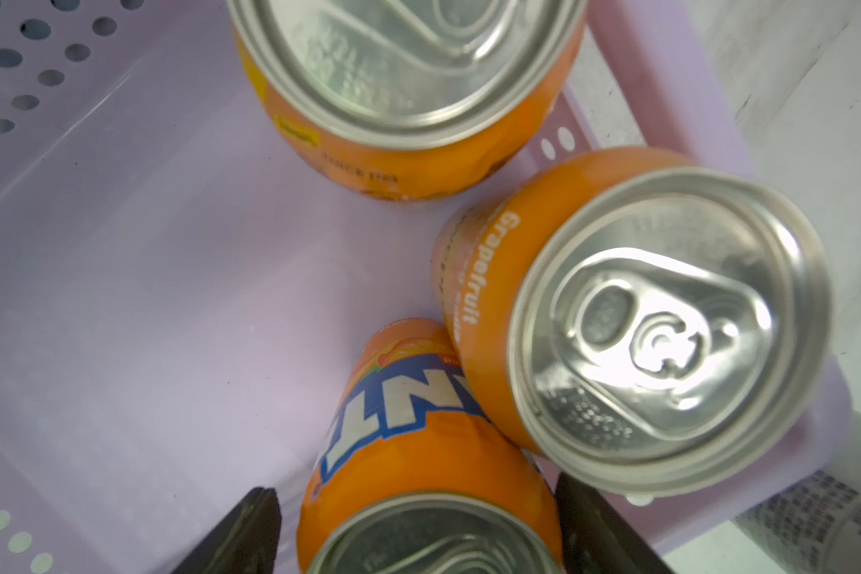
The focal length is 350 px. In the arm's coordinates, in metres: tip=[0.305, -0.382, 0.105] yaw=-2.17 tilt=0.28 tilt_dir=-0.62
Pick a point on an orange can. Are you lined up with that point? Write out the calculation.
Orange can: pixel (408, 88)
Going straight down, the gripper lands at: (392, 498)
Gap right in the image ≈ 0.003 m
Gap up in the image ≈ 0.088 m
Image right, in the arm's axes = (cos(yaw), sin(yaw)) = (cos(-2.17), sin(-2.17)) = (-0.564, -0.826)
Image up, in the arm's axes = (-sin(yaw), cos(yaw)) = (0.826, -0.564)
Move = gap right · image right + gap up · image up = 0.003 · (-0.564, -0.826) + 0.088 · (0.826, -0.564) = (0.071, -0.052) m
New position = tip + move = (0.305, -0.382) + (0.071, -0.052) = (0.376, -0.434) m
Length of the move = √(0.071² + (-0.052)²) = 0.088 m
Lined up (within 0.02 m)? 0.088 ≥ 0.02, so no
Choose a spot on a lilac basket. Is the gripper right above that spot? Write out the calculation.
Lilac basket: pixel (139, 290)
Going straight down, the gripper lands at: (392, 498)
Gap right in the image ≈ -0.121 m
Gap up in the image ≈ 0.041 m
Image right, in the arm's axes = (cos(yaw), sin(yaw)) = (cos(-2.17), sin(-2.17)) = (-0.564, -0.826)
Image up, in the arm's axes = (-sin(yaw), cos(yaw)) = (0.826, -0.564)
Move = gap right · image right + gap up · image up = -0.121 · (-0.564, -0.826) + 0.041 · (0.826, -0.564) = (0.102, 0.077) m
New position = tip + move = (0.305, -0.382) + (0.102, 0.077) = (0.407, -0.305) m
Length of the move = √(0.102² + 0.077²) = 0.128 m
Lined up (within 0.02 m)? 0.128 ≥ 0.02, so no
